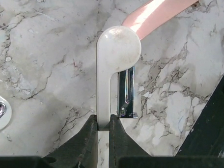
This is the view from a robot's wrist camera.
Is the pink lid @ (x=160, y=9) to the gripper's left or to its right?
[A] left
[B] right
B
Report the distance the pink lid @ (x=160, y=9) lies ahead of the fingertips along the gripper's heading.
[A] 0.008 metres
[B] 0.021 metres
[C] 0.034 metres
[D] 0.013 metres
C
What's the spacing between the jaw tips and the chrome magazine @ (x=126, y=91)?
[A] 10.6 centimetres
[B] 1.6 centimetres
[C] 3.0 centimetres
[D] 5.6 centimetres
C
